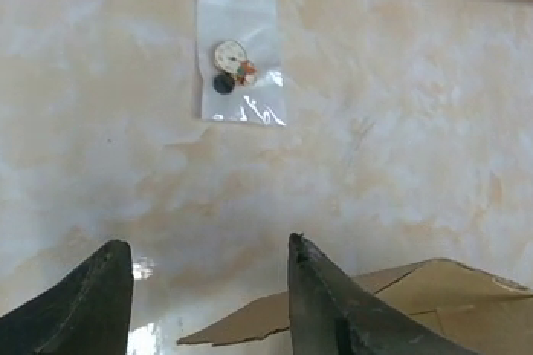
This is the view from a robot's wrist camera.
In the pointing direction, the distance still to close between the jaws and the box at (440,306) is 21 mm.
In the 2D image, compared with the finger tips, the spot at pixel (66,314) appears lower.
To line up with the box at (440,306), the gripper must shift right.
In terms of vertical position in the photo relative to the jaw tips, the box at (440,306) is further down.
